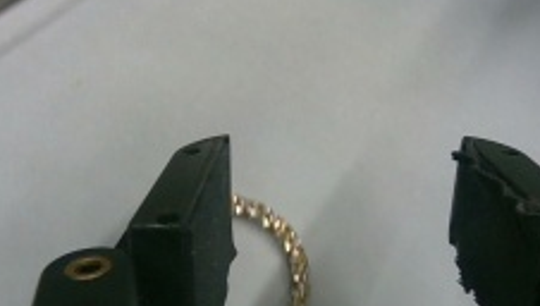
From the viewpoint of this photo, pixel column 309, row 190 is 15.1 centimeters away.
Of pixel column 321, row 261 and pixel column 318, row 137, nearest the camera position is pixel column 321, row 261.
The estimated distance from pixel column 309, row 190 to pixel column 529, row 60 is 11.0 centimeters.
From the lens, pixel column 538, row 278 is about 7.2 centimeters away.
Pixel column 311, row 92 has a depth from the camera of 17.1 centimeters.
